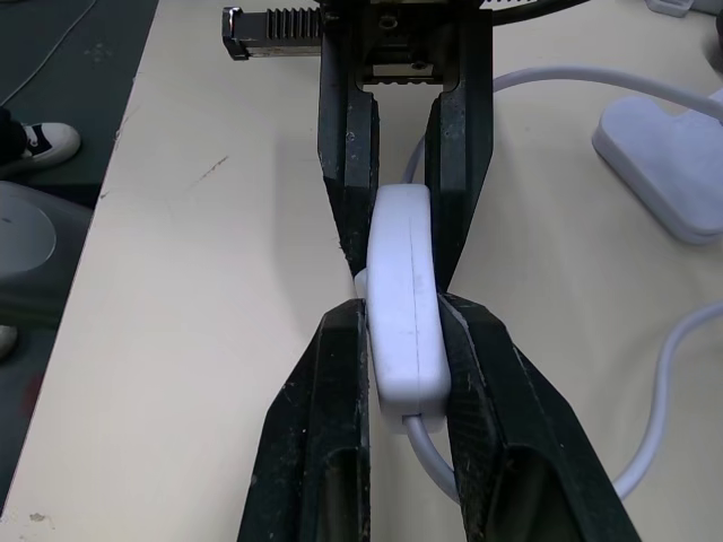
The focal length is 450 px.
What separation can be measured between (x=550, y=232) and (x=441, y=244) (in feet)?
0.343

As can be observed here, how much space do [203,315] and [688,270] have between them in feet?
0.672

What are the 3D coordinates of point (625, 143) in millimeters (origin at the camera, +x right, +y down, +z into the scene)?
(126, -59, 204)

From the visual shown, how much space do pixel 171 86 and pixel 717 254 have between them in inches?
10.41

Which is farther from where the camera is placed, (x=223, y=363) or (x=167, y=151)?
(x=167, y=151)

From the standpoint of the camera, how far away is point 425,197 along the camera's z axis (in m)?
0.103

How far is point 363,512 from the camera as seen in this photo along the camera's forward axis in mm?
64

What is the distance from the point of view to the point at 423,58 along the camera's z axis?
0.432ft

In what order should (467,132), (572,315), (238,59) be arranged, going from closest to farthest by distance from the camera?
(467,132) → (238,59) → (572,315)

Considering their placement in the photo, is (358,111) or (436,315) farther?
(358,111)

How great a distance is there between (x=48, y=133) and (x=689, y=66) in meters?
1.180

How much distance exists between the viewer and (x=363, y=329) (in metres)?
0.080

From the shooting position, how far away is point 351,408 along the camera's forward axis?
64mm

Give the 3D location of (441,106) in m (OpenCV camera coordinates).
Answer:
(0.022, -0.042, 0.113)

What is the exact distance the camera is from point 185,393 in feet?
0.487

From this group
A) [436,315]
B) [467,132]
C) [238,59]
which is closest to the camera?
[436,315]

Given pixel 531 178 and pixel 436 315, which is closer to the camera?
pixel 436 315

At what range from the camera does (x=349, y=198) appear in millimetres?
107

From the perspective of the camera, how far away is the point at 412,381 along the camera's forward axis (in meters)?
0.075

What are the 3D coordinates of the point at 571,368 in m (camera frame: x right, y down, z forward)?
(0.081, 0.037, 0.166)

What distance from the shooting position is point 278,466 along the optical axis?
0.198ft

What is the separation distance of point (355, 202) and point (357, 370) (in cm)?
4.9

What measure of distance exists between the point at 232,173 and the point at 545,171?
0.470 ft
